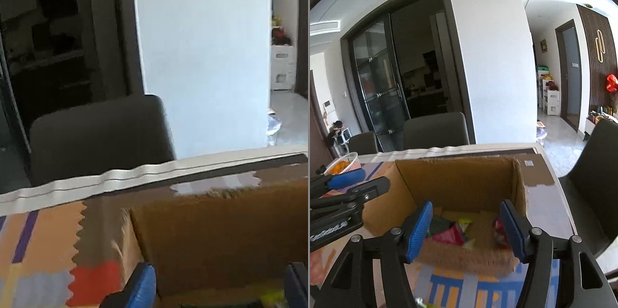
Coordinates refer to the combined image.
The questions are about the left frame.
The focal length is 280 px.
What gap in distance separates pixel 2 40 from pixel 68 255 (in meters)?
1.331

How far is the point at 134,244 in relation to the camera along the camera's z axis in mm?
220

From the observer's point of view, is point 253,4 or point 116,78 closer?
point 253,4

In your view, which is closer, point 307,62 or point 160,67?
point 160,67

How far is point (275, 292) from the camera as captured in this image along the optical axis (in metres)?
0.266

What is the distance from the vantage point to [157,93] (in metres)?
1.282

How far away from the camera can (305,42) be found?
2.866 meters

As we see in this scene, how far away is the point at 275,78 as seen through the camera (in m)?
3.218

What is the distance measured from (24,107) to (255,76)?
2900 millimetres

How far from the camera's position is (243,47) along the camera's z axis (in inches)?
46.55

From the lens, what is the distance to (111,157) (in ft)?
2.237

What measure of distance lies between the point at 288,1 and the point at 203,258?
368.6 centimetres

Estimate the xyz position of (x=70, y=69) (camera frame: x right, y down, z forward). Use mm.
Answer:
(-999, -996, 3085)

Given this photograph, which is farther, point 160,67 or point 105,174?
point 160,67

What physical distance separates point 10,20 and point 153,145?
343.9 cm

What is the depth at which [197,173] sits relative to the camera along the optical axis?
0.534 meters

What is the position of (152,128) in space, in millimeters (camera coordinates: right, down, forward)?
(-5, -61, 680)

